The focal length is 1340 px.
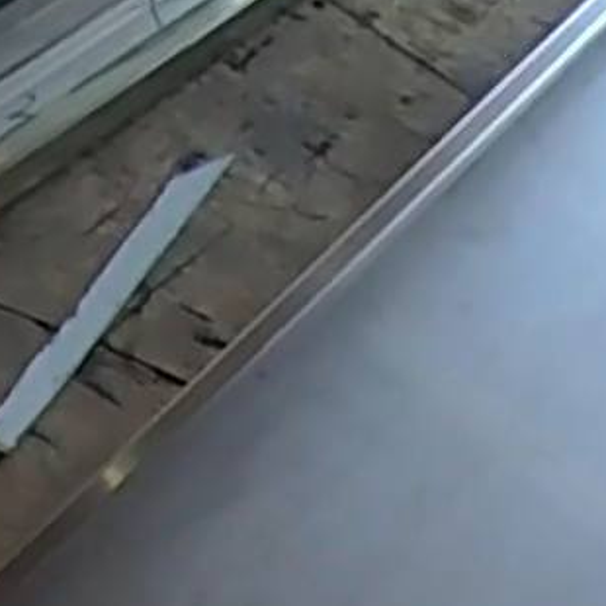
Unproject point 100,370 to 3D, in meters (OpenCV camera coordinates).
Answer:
(-0.099, 0.033, 0.658)

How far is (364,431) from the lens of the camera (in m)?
0.640

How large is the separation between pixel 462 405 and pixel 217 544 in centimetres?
14.3

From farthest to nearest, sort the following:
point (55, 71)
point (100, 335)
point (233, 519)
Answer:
point (55, 71), point (100, 335), point (233, 519)

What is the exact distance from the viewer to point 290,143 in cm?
76.2

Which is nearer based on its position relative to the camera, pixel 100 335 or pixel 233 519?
pixel 233 519

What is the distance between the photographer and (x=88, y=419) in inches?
25.18

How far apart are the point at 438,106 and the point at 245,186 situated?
120 millimetres

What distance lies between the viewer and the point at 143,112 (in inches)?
29.72

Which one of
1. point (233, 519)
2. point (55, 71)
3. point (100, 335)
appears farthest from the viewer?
point (55, 71)

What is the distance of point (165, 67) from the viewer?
2.532 ft

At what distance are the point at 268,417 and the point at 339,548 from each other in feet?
0.237

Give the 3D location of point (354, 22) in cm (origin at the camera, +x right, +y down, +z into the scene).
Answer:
(2.9, -16.3, 82.1)

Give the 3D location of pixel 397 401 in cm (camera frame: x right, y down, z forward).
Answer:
(4.5, 4.7, 65.1)

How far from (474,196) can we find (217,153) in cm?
14.0

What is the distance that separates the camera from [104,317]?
675mm

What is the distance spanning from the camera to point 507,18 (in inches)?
32.57

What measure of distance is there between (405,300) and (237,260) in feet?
0.300

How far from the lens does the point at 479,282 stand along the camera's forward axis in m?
0.703

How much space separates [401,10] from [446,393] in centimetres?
27.8

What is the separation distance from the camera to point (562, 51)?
0.772m

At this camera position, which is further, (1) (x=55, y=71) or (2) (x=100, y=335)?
(1) (x=55, y=71)
